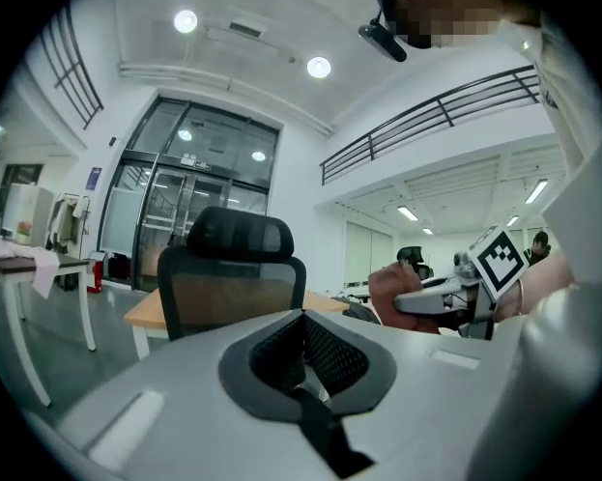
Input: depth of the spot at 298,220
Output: That's 11.1 ft.
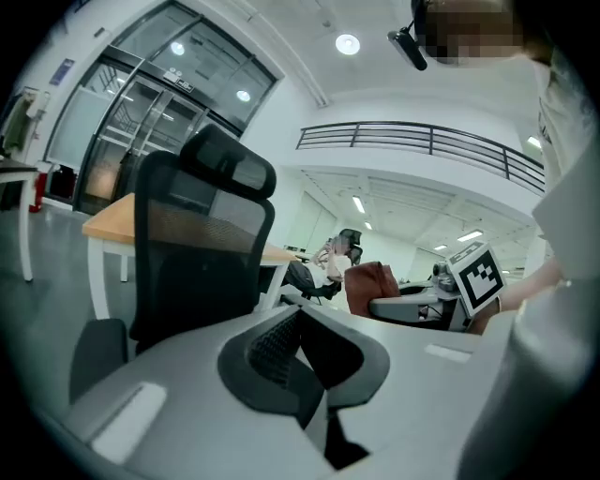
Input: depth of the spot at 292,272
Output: That's 4.5 ft.
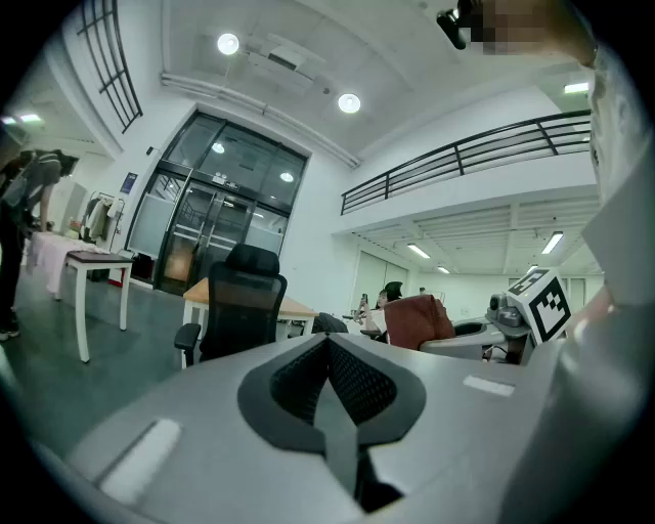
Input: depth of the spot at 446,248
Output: That's 12.5 ft.
